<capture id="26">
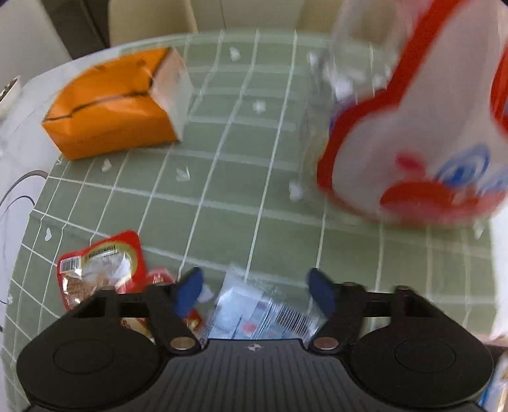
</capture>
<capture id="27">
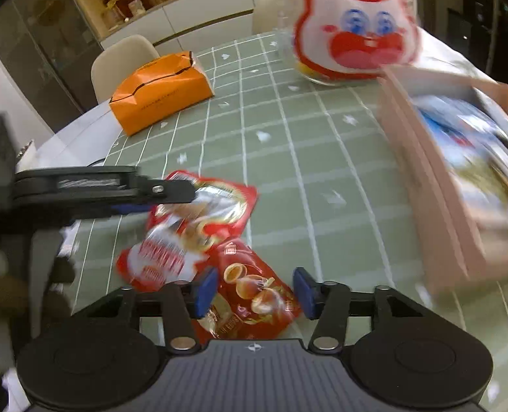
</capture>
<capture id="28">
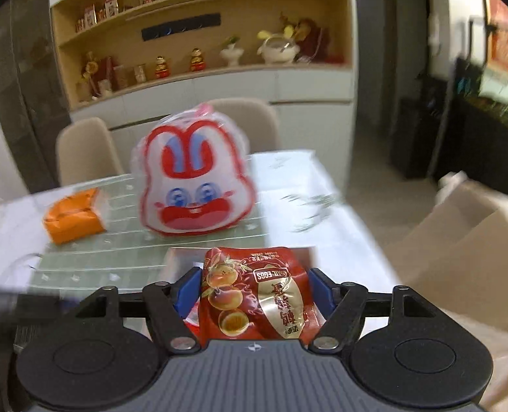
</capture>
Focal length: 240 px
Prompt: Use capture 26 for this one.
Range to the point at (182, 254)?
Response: 17.3cm.

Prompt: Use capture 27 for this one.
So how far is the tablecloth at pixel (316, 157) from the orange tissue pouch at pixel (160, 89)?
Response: 24.9cm.

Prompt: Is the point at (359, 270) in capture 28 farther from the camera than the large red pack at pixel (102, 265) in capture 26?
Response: Yes.

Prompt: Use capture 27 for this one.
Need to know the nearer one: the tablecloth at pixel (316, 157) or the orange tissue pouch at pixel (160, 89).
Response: The tablecloth.

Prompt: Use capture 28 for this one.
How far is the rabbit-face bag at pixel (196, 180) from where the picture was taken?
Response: 37.1cm.

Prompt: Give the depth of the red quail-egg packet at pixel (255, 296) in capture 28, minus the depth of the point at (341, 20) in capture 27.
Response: -9.5cm.

